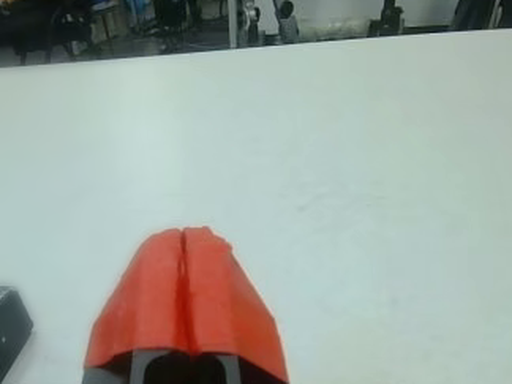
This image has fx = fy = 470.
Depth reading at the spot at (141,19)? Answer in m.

Roughly 3.501 m from the viewpoint.

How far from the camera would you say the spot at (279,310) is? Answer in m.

Around 0.215 m.

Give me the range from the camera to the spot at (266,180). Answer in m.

Around 0.333 m.

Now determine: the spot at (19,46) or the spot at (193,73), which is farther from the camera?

The more distant is the spot at (19,46).

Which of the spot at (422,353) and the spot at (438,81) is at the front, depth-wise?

That would be the spot at (422,353).

